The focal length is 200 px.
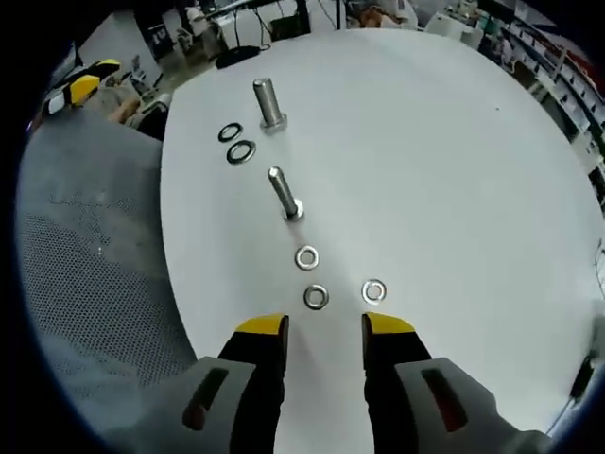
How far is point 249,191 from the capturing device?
189 millimetres

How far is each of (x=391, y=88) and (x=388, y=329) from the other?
12.52 inches

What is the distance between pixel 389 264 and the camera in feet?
0.511

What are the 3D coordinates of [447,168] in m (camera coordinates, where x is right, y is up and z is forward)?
(0.148, 0.066, 0.183)

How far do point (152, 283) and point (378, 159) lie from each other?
0.293m

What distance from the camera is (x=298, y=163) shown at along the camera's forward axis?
196 millimetres

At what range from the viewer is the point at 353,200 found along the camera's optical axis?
0.177 meters

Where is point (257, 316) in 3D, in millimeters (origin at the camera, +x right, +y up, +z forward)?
(-48, -73, 149)

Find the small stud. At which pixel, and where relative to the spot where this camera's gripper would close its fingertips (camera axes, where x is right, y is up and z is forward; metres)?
(286, 194), offset (-0.032, 0.079, 0.011)

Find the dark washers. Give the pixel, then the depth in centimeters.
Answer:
[242,151], 20.8 centimeters

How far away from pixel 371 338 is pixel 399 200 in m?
0.134

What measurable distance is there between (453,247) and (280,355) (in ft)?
0.555

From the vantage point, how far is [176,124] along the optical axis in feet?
0.843

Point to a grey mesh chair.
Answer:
[84, 246]

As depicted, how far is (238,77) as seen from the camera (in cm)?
28.9

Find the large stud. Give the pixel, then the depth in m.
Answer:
(267, 102), 0.174 m

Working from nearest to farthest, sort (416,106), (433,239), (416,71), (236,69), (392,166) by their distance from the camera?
1. (433,239)
2. (392,166)
3. (416,106)
4. (416,71)
5. (236,69)

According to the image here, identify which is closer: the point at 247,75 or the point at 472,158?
the point at 472,158

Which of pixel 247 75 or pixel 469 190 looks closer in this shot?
pixel 469 190

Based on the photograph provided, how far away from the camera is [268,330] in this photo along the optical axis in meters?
0.086

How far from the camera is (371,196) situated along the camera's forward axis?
177mm
